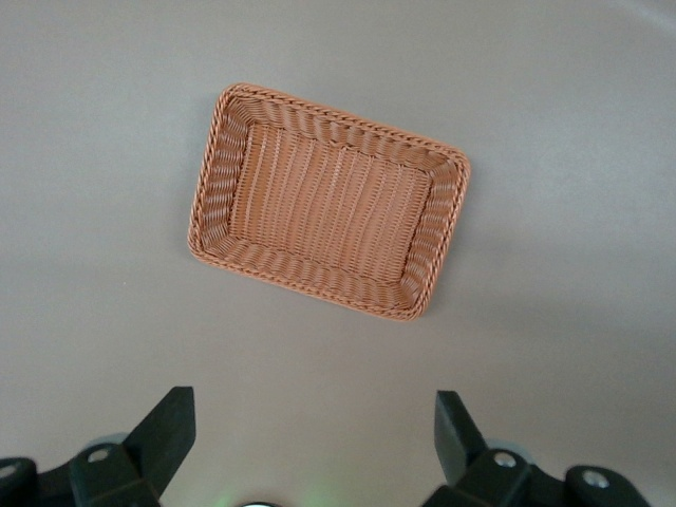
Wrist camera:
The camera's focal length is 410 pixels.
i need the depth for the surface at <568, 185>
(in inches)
23.4 in
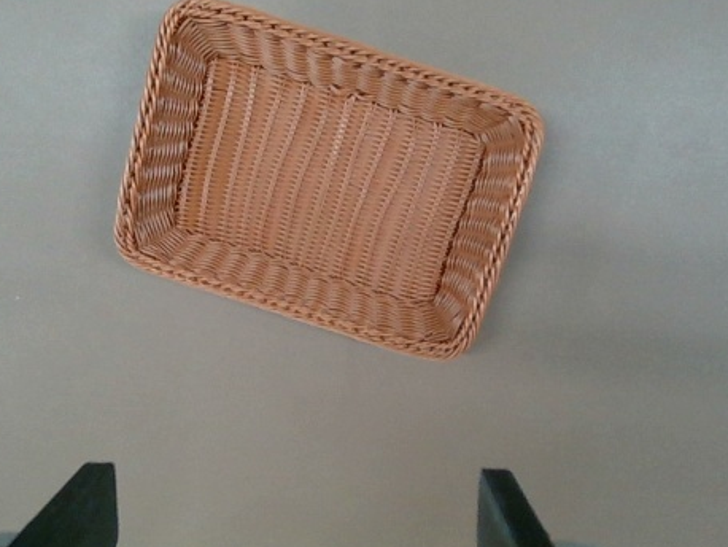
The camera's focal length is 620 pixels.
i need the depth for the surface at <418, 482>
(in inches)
26.4 in
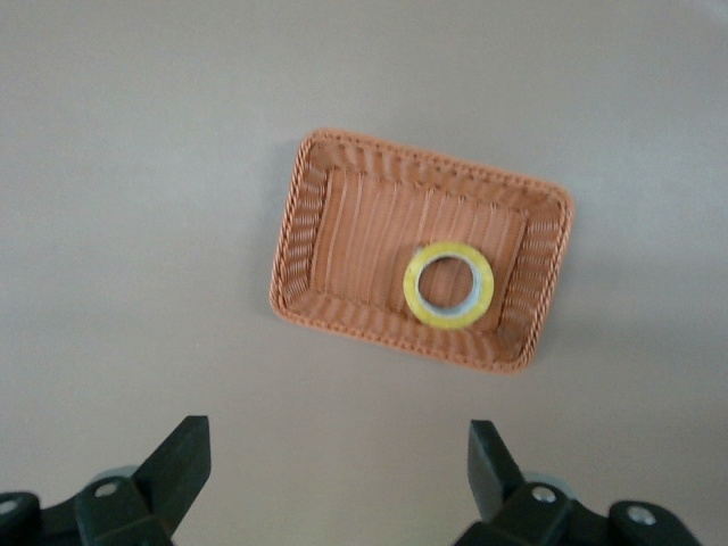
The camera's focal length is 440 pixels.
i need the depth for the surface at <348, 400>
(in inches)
25.4 in
